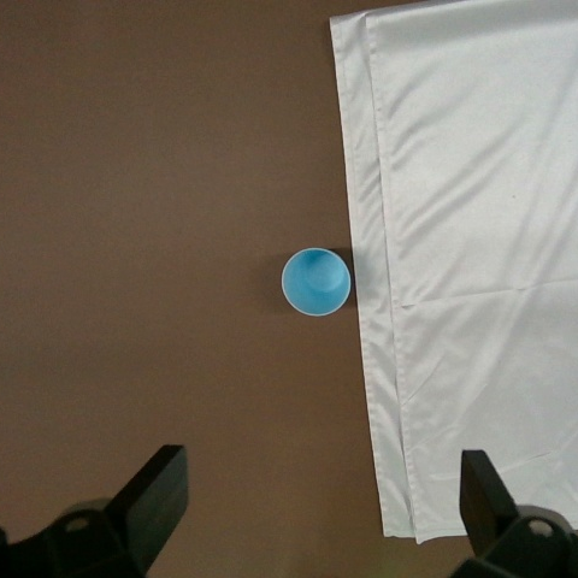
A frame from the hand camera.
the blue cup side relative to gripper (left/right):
Left.
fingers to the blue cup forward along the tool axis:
0.440 m.
